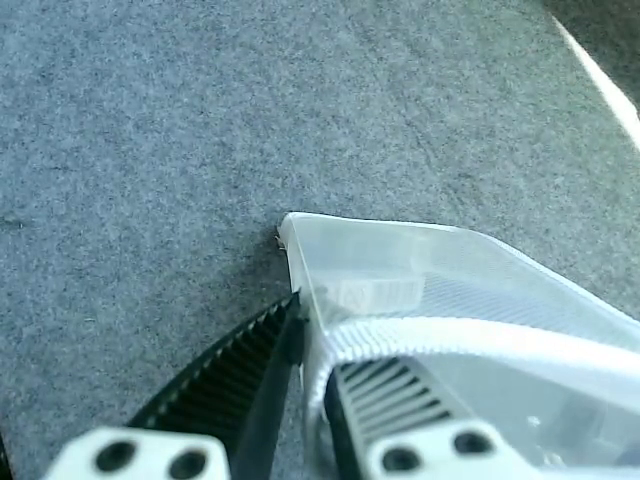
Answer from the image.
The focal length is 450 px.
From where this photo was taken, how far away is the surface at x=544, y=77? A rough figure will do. In camera coordinates, the surface at x=544, y=77 has a depth of 37 cm.
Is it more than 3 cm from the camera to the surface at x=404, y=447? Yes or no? Yes
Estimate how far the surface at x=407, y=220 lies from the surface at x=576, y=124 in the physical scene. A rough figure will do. The actual distance between the surface at x=576, y=124 and the surface at x=407, y=220 is close to 17 cm.
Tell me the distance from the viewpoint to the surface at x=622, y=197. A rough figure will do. The z-distance from the camera to the surface at x=622, y=197 is 34 cm.
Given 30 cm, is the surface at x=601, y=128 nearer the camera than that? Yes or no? No
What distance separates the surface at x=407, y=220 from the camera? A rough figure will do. From the lens, the surface at x=407, y=220 is about 32 cm away.
